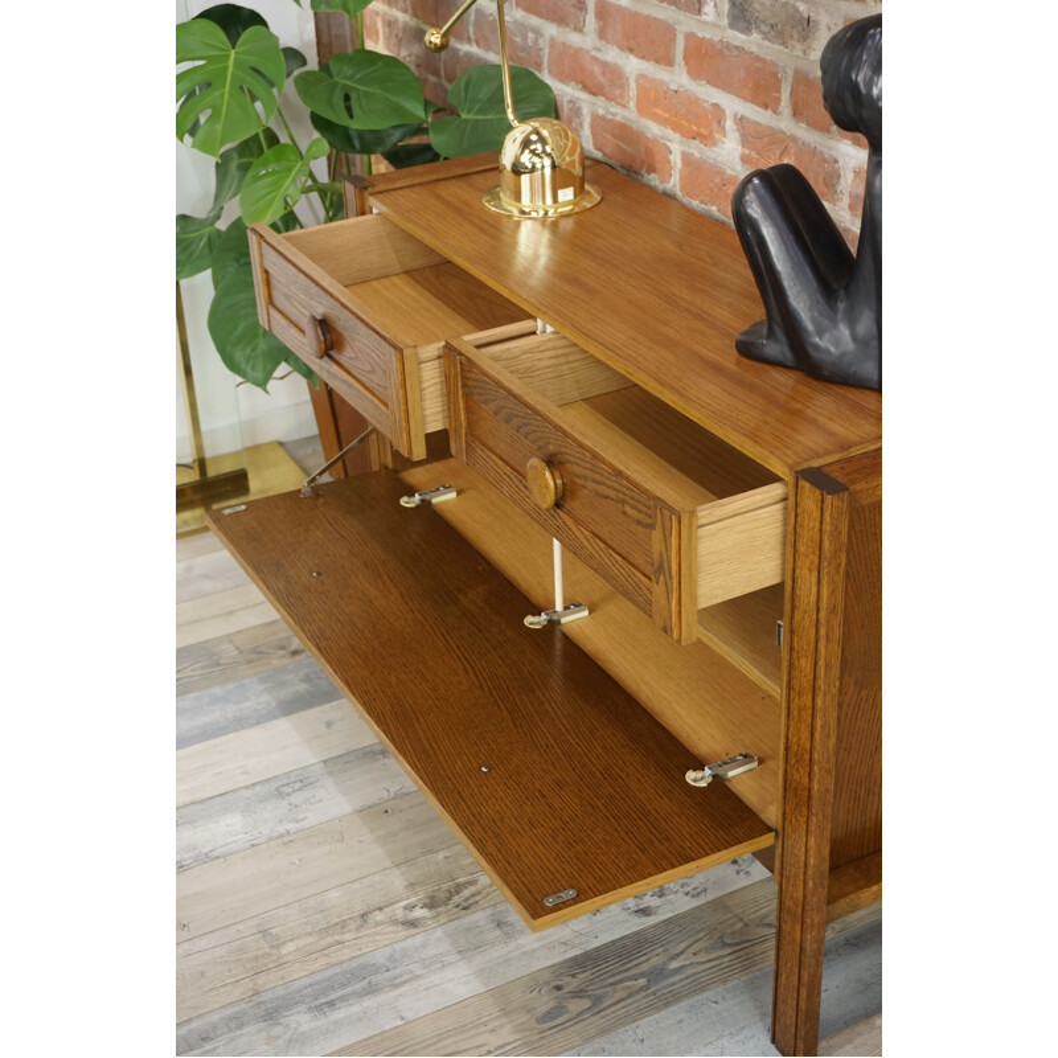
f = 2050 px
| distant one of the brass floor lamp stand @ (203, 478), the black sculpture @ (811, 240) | The brass floor lamp stand. |
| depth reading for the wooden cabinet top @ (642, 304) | 269 centimeters. |
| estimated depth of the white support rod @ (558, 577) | 301 centimeters. |
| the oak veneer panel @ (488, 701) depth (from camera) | 283 centimeters. |
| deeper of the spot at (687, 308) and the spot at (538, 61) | The spot at (538, 61). |
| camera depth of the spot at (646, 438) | 275 centimeters. |
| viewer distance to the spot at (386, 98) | 338 centimeters. |
